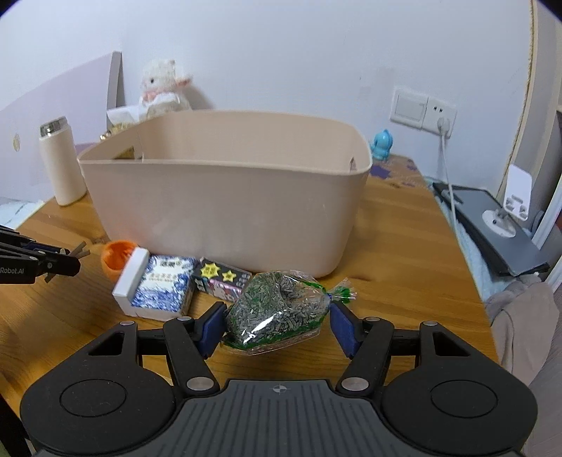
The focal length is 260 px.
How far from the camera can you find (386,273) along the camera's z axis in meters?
0.27

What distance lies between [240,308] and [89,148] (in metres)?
0.26

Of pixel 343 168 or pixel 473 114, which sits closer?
pixel 343 168

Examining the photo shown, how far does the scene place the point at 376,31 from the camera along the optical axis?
1.398 ft

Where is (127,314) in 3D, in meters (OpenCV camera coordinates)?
(-0.142, 0.062, 0.206)

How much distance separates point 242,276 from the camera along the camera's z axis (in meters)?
0.23

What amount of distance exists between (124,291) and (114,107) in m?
0.73

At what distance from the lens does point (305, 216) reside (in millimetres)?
196

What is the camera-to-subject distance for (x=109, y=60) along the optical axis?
0.51 m

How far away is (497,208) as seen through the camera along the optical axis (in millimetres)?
500

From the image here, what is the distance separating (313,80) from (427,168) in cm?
38.1

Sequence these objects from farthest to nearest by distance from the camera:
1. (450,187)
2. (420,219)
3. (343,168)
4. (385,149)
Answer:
(385,149) → (450,187) → (420,219) → (343,168)

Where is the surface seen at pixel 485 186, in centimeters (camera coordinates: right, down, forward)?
(60.8, -17.8, 58.9)

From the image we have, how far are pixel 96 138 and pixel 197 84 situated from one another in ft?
1.21

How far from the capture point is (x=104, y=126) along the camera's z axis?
1.972ft

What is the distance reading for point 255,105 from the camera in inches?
24.01

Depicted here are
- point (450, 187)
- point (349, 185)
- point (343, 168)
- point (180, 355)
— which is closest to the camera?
point (180, 355)

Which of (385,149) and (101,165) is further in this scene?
(385,149)

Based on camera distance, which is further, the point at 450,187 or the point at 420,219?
the point at 450,187

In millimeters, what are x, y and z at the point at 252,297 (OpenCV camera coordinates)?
(-15, 27, 135)

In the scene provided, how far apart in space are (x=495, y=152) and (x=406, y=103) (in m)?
0.31

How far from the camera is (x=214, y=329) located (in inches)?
4.26

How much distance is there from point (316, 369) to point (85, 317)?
220 mm
